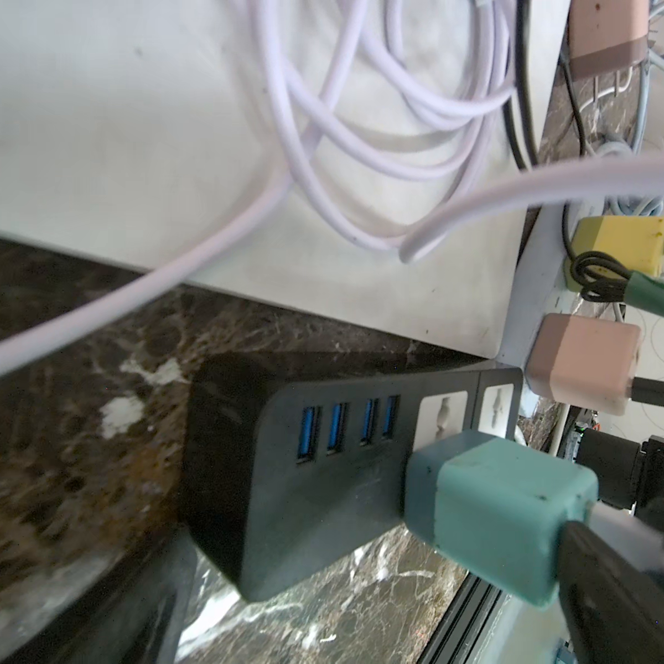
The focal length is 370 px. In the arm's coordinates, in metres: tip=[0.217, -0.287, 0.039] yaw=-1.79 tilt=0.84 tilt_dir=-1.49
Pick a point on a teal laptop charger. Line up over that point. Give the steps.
Teal laptop charger: pixel (497, 517)
Going straight down, the gripper lands at: (342, 522)
Offset right in the picture ~ 0.026 m
Offset up in the picture ~ 0.005 m
Picture right, in the arm's axes = (cos(yaw), sin(yaw)) = (cos(-1.79), sin(-1.79)) = (-0.217, -0.976)
Picture up, in the arm's axes = (-sin(yaw), cos(yaw)) = (0.976, -0.217)
Move = offset right * picture right + offset up * picture up = 0.026 * (-0.217, -0.976) + 0.005 * (0.976, -0.217) = (-0.001, -0.026) m
New position = tip + move = (0.217, -0.287) + (-0.001, -0.026) = (0.216, -0.313) m
Distance to move = sqrt((-0.001)**2 + (-0.026)**2) = 0.026 m
Already lined up (within 0.02 m)? 0.026 >= 0.02, so no
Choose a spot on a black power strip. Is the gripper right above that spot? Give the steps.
Black power strip: pixel (302, 489)
Going straight down, the gripper lands at: (342, 522)
Offset right in the picture ~ -0.013 m
Offset up in the picture ~ 0.017 m
Picture right, in the arm's axes = (cos(yaw), sin(yaw)) = (cos(-1.79), sin(-1.79)) = (-0.217, -0.976)
Picture up, in the arm's axes = (-sin(yaw), cos(yaw)) = (0.976, -0.217)
Move = offset right * picture right + offset up * picture up = -0.013 * (-0.217, -0.976) + 0.017 * (0.976, -0.217) = (0.019, 0.009) m
New position = tip + move = (0.217, -0.287) + (0.019, 0.009) = (0.236, -0.278) m
Distance to move = sqrt(0.019**2 + 0.009**2) = 0.021 m
Lined up (within 0.02 m)? 0.021 >= 0.02, so no
